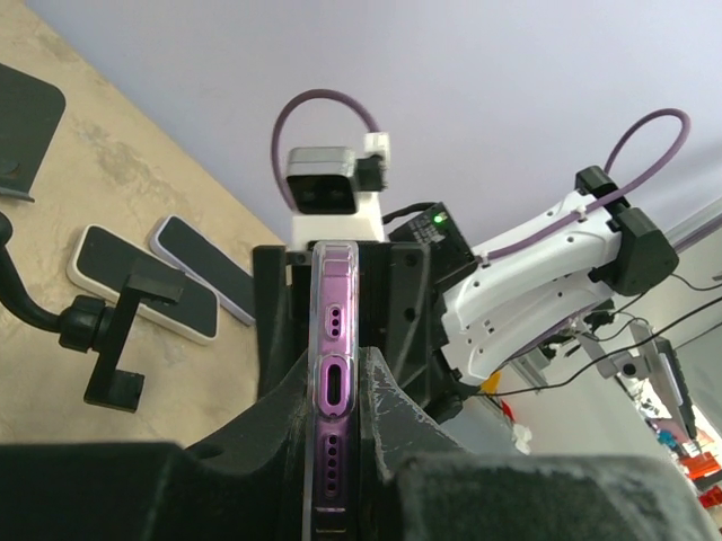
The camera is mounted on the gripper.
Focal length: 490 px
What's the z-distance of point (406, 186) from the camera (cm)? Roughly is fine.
About 80 cm from the camera.

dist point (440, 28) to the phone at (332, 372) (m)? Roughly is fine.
About 0.69 m apart.

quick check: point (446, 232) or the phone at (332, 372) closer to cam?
The phone at (332, 372) is closer to the camera.

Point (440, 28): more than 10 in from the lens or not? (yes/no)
Yes

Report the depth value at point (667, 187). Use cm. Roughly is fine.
I'd say 79 cm.

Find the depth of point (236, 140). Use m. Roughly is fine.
About 0.76 m from the camera.

